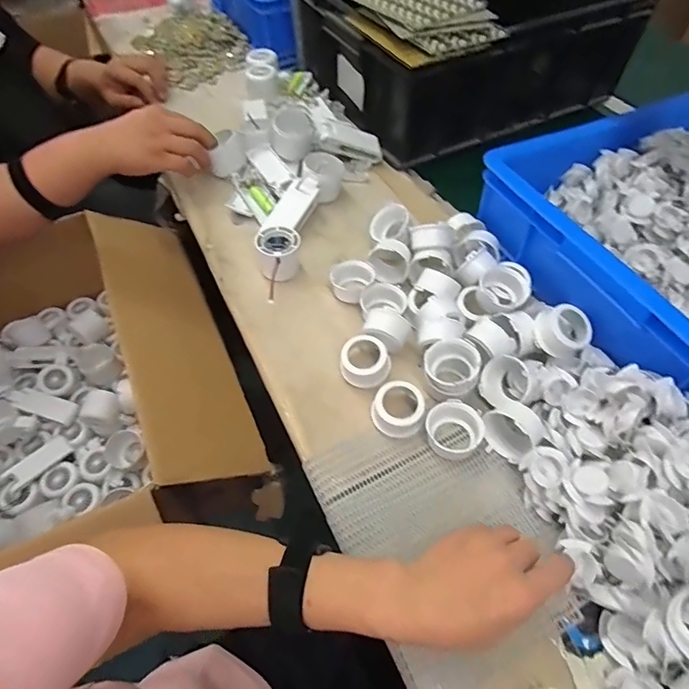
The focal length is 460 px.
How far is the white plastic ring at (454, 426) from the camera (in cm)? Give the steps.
Endpoints: (454, 399), (454, 460)
Actual size ≈ 6.0 cm
Size in pixels = 460 - 399 = 61 px
Depth = focal length · actual size / size in pixels = 460 · 6.0 / 61 = 45.2 cm
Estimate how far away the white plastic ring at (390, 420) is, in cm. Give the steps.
Endpoints: (398, 380), (398, 439)
Actual size ≈ 5.9 cm
Size in pixels = 439 - 380 = 59 px
Depth = focal length · actual size / size in pixels = 460 · 5.9 / 59 = 46.0 cm
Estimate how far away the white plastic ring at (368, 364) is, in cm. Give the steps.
Endpoints: (364, 334), (364, 389)
Actual size ≈ 5.9 cm
Size in pixels = 389 - 334 = 55 px
Depth = focal length · actual size / size in pixels = 460 · 5.9 / 55 = 49.3 cm
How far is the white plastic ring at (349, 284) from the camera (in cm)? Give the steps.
Endpoints: (328, 279), (375, 279)
Actual size ≈ 5.8 cm
Size in pixels = 375 - 328 = 47 px
Depth = focal length · actual size / size in pixels = 460 · 5.8 / 47 = 56.8 cm
